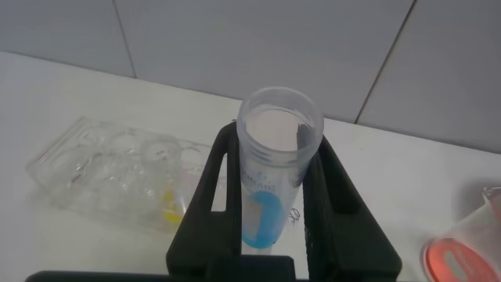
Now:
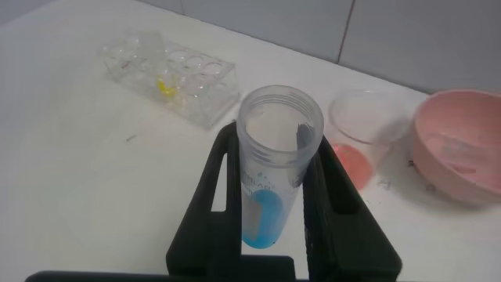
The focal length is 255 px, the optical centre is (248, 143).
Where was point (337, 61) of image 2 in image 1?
[356, 121]
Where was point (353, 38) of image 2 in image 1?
[380, 97]
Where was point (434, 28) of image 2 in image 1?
[479, 84]
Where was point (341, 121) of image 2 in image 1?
[410, 201]
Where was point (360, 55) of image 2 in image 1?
[386, 113]
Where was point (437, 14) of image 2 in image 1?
[485, 70]
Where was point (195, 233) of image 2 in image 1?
on the gripper
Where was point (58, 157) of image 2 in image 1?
out of view
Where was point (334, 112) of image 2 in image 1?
[395, 190]
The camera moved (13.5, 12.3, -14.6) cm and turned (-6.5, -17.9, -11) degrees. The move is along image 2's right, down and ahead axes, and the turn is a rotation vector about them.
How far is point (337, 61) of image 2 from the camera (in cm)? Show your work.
In image 1: (356, 121)
Lens distortion: small
Without the rotation = (356, 121) rotated by (6.5, 17.9, 11) degrees = (477, 118)
Shift in x = 477 - 337 = 140 px
Pixels from centre = 477 - 248 = 229 px
Depth = (focal length * move right - pixels from centre * move ahead) / shift = (255 * 13.5 - 229 * (-14.6)) / 140 = (3442.5 - (-3343.4)) / 140 = 6785.9 / 140 = 48.5 cm
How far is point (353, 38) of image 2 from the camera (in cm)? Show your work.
In image 1: (380, 97)
Lens distortion: small
Without the rotation = (380, 97) rotated by (6.5, 17.9, 11) degrees = (523, 93)
Shift in x = 523 - 353 = 170 px
Pixels from centre = 523 - 248 = 275 px
Depth = (focal length * move right - pixels from centre * move ahead) / shift = (255 * 13.5 - 275 * (-14.6)) / 170 = (3442.5 - (-4015)) / 170 = 7457.5 / 170 = 43.9 cm
